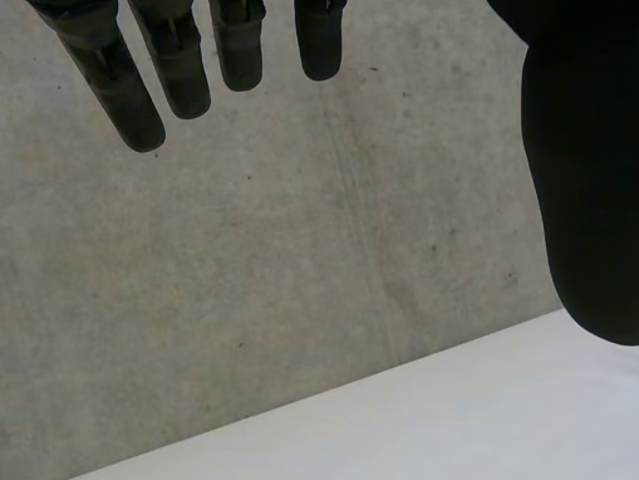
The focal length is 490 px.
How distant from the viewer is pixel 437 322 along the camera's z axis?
0.734 metres

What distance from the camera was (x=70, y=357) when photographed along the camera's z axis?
633 mm

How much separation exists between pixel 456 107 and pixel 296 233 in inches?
12.04

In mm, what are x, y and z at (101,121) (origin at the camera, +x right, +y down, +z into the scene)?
(-279, -152, 641)

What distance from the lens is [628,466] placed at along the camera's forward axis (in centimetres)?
34.8

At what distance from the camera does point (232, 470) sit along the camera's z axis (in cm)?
53.3

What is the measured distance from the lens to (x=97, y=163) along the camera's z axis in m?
0.640

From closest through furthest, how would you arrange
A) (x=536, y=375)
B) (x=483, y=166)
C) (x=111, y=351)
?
(x=536, y=375) < (x=111, y=351) < (x=483, y=166)

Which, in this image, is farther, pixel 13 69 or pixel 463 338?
pixel 463 338

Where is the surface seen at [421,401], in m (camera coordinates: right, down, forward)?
(0.120, 0.191, 0.572)

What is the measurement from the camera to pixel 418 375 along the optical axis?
2.159 feet

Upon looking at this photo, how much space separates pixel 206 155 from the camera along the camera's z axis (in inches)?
26.26

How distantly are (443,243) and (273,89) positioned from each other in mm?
330

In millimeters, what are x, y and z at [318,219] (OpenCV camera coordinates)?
(-1, -29, 697)

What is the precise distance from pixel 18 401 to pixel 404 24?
72.9cm

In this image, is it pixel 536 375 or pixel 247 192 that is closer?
pixel 536 375

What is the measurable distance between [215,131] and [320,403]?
39.2 cm

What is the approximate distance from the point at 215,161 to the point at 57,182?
7.79 inches

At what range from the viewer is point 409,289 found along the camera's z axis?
2.378 feet

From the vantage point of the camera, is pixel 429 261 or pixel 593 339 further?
pixel 429 261

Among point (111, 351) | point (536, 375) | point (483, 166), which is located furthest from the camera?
point (483, 166)

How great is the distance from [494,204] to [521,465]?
44.4 centimetres

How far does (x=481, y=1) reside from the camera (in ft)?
2.441
